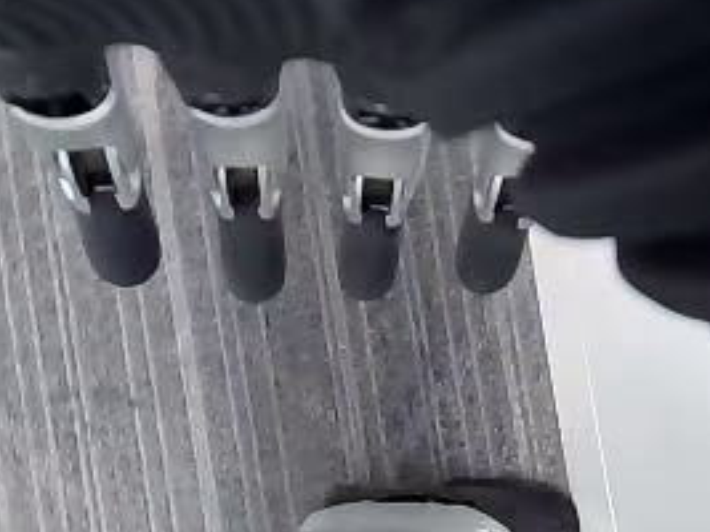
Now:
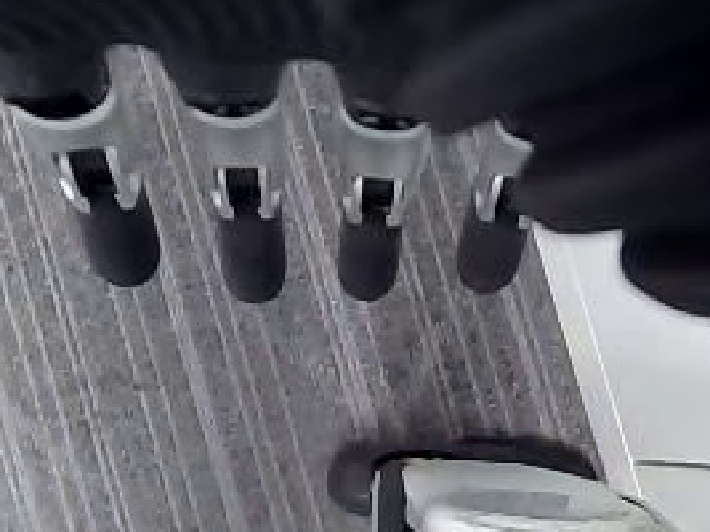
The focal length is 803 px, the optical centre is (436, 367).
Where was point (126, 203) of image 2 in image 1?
on the gripper
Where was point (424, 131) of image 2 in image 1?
on the gripper
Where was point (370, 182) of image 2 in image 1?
on the gripper
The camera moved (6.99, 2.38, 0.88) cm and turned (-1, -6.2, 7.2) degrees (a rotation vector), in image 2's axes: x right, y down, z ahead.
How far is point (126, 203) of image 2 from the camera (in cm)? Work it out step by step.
In image 1: it moves with the camera, so can't triangulate
Depth by eye ≈ 15.9 cm
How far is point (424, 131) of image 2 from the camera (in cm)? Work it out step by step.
In image 1: it moves with the camera, so can't triangulate
Depth by eye ≈ 16.2 cm
